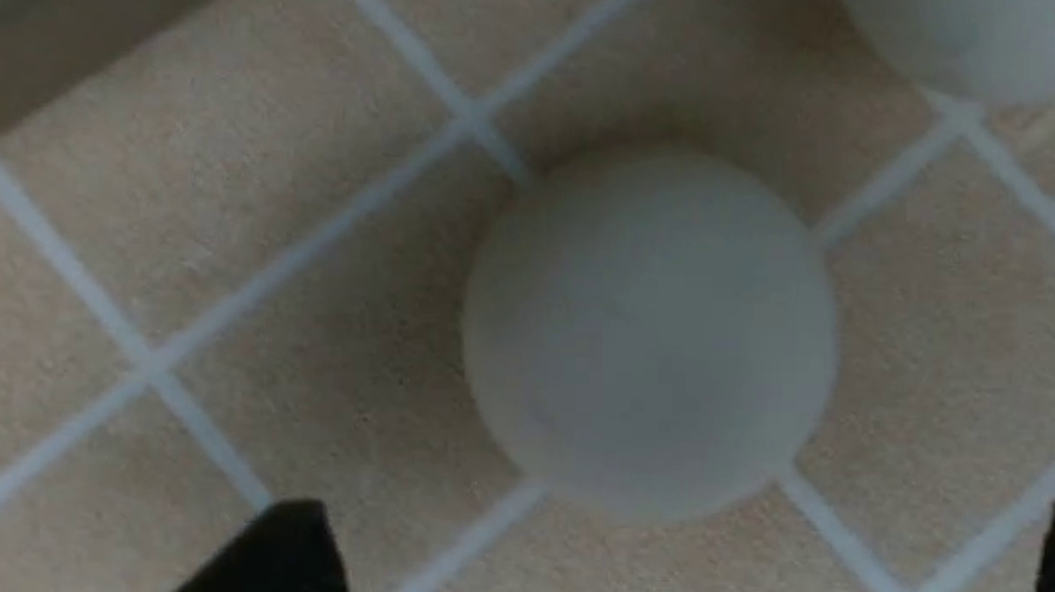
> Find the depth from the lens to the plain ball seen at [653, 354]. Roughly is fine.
6 inches
